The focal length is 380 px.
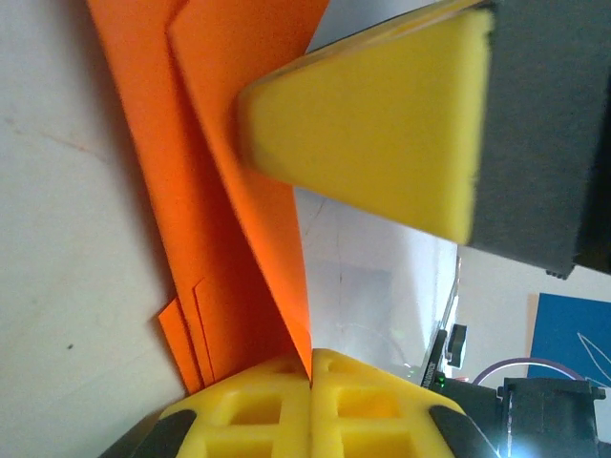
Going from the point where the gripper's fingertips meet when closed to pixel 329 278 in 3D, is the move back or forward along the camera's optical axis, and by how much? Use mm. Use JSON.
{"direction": "forward", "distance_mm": 42}

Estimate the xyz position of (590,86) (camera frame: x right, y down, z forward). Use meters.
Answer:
(0.047, -0.024, 0.062)

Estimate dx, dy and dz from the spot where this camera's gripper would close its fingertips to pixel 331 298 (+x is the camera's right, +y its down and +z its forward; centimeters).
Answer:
(0.8, -0.9, 4.6)

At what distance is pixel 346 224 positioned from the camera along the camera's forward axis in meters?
0.145

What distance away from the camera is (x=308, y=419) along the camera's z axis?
0.061 metres

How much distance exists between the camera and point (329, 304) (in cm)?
13.8

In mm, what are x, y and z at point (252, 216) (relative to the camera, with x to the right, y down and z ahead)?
(-11, -2, 75)

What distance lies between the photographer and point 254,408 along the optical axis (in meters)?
0.073

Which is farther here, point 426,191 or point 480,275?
point 480,275

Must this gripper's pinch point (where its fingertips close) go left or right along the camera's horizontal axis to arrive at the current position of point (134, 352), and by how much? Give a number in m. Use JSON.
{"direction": "left", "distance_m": 0.030}

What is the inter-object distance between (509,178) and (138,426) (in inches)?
3.03

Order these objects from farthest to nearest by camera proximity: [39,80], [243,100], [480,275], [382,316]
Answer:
[480,275]
[382,316]
[243,100]
[39,80]

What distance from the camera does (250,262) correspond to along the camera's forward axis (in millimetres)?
81

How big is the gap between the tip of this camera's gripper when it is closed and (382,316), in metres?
0.124

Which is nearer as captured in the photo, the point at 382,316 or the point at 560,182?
the point at 560,182

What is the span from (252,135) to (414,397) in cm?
5.5

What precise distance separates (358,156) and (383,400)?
0.150ft

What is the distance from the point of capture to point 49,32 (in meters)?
0.047

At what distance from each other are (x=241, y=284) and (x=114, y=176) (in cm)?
3.4

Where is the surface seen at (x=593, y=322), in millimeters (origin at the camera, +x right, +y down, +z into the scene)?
(482, 157, 623)

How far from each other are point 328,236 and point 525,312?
2.133 ft

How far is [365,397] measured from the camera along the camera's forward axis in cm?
7.2

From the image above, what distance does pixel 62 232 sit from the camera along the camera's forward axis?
0.050 m

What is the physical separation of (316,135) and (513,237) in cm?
4.0

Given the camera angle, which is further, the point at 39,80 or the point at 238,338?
the point at 238,338

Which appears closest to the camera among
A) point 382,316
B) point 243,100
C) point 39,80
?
point 39,80

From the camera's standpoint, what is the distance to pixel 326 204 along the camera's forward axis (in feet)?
0.416
